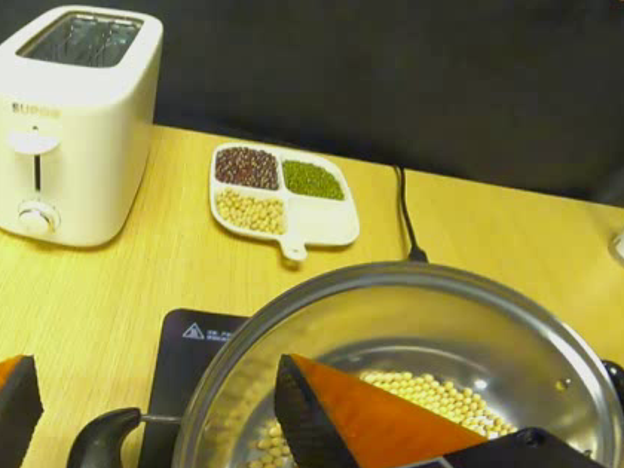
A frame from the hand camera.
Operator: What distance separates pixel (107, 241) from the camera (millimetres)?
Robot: That's 348 millimetres.
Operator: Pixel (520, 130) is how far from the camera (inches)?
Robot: Roughly 22.8 inches.
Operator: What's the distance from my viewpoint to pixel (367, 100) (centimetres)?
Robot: The camera is 52.6 centimetres from pixel (367, 100).
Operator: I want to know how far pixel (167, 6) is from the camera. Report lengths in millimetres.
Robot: It's 420 millimetres away.
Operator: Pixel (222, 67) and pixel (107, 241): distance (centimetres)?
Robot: approx 25.8 centimetres
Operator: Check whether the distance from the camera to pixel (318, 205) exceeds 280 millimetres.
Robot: yes
